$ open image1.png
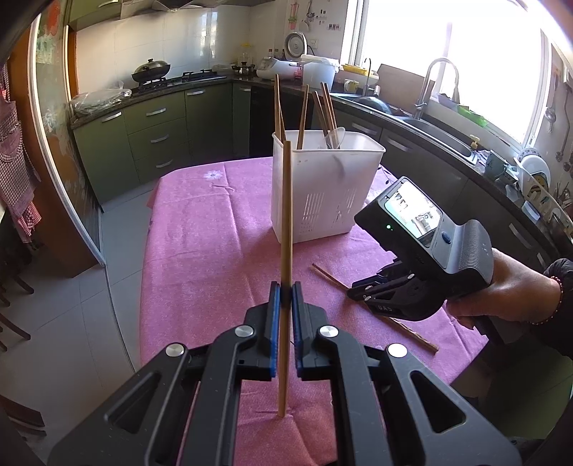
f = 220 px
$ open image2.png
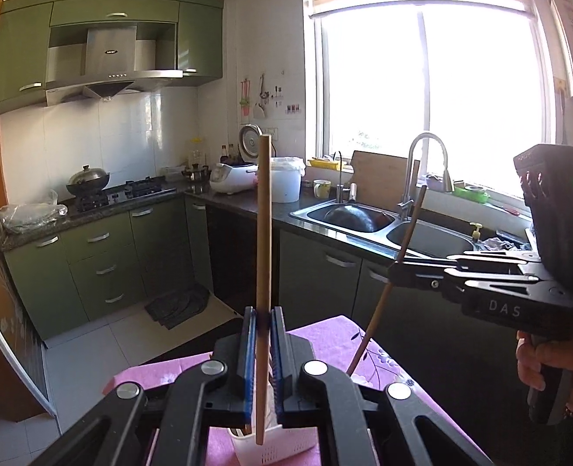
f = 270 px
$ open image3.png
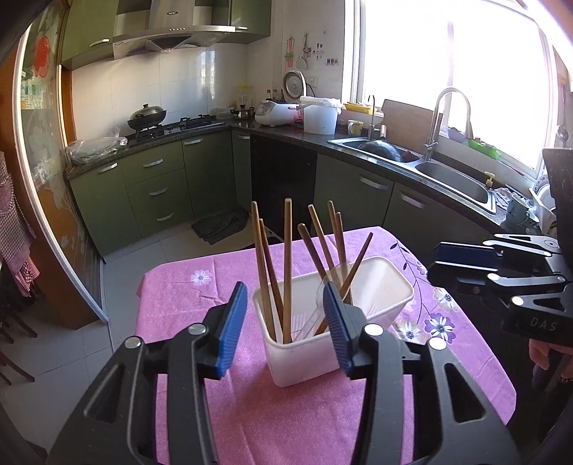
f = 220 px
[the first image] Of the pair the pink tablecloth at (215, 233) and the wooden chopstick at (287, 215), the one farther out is the pink tablecloth.
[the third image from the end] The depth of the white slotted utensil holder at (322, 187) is 26.8 cm.
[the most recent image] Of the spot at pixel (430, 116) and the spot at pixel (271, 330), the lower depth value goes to the spot at pixel (271, 330).
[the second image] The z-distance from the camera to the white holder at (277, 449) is 28.0 cm.
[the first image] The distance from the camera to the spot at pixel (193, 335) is 22.6 cm.
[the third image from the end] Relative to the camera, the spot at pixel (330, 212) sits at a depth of 31.0 cm.
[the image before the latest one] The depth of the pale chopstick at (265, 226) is 12.1 cm.
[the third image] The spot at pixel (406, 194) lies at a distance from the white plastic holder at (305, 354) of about 72.5 cm.
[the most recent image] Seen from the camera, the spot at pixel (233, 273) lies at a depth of 41.1 cm.
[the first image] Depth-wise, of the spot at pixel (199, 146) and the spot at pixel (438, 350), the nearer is the spot at pixel (438, 350).
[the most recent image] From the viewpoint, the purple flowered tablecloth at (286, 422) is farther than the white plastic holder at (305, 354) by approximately 3.8 cm.
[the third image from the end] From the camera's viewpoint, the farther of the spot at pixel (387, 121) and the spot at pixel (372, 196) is the spot at pixel (387, 121).
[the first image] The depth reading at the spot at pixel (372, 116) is 77.3 cm.
